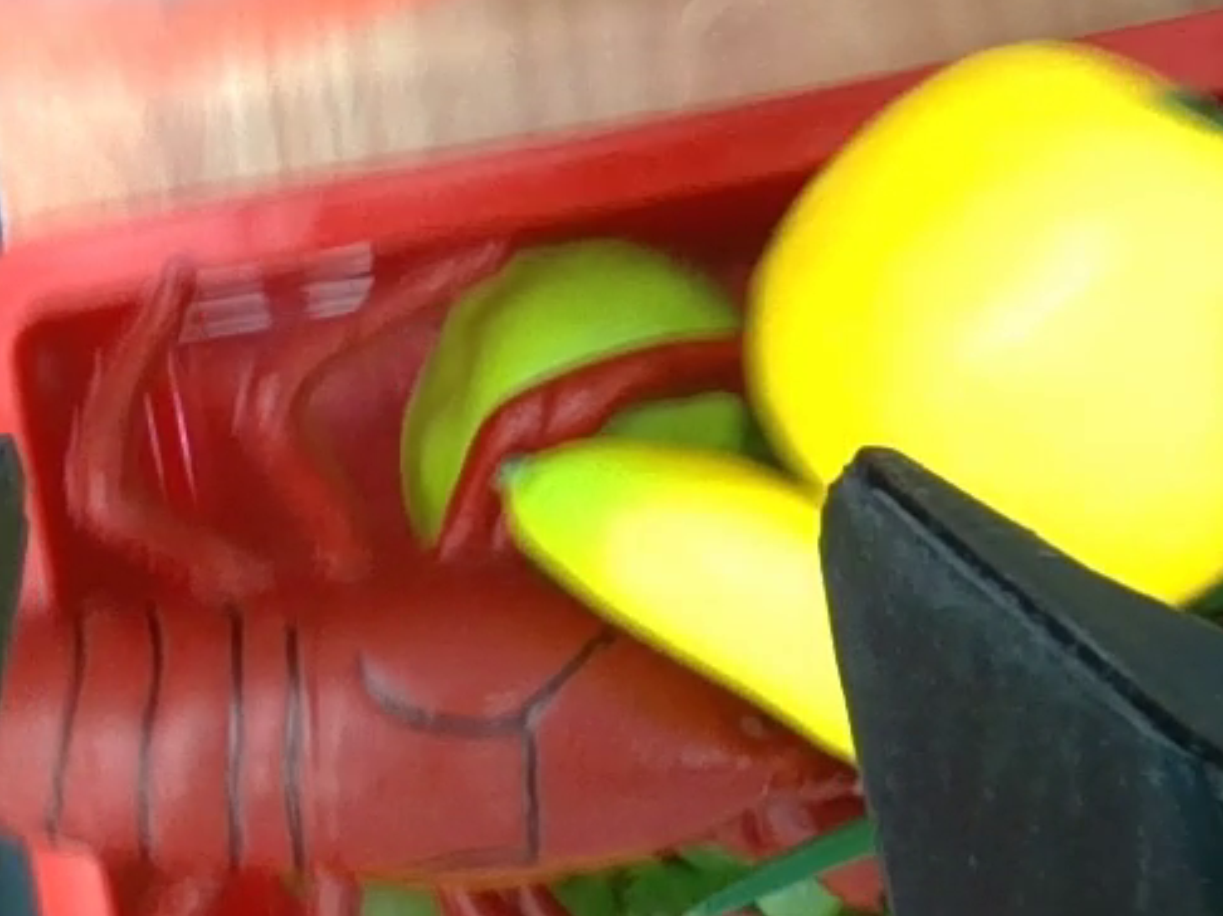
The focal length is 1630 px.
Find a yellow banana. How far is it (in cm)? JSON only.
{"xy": [670, 534], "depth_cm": 23.7}
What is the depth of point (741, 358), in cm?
26.2
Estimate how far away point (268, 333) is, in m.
0.279
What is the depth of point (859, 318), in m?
0.218
